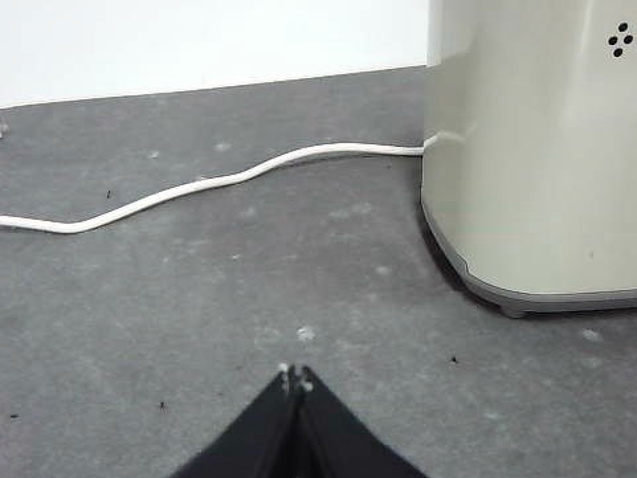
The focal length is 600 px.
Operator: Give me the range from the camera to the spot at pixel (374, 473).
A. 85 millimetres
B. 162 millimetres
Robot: A
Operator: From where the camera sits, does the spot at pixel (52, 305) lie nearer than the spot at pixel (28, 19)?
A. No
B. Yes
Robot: B
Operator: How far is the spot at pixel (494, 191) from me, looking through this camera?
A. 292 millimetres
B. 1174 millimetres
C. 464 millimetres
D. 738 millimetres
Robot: A
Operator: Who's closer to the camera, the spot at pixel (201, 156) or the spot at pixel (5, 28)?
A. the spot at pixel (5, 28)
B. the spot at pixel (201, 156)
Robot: B
